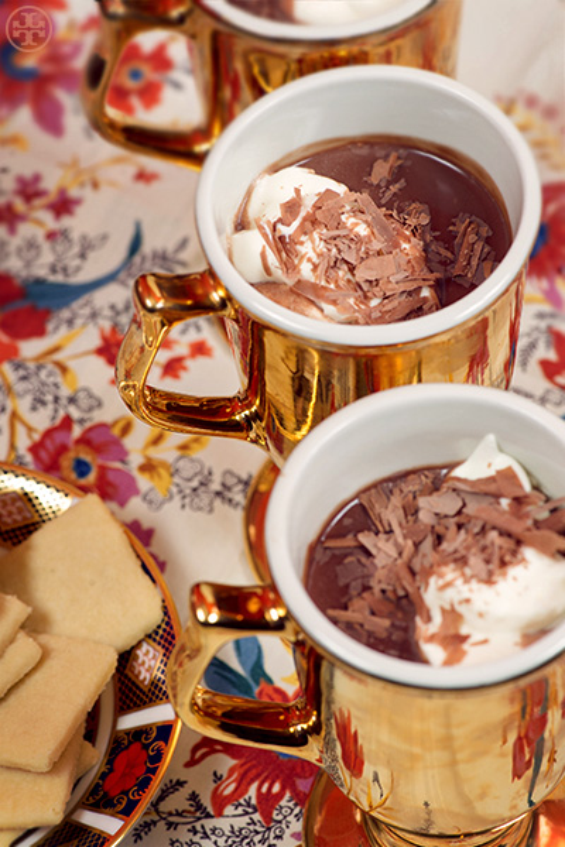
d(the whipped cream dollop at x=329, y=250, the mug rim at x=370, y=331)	34 millimetres
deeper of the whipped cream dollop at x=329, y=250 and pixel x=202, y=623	the whipped cream dollop at x=329, y=250
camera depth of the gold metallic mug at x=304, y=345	395 millimetres
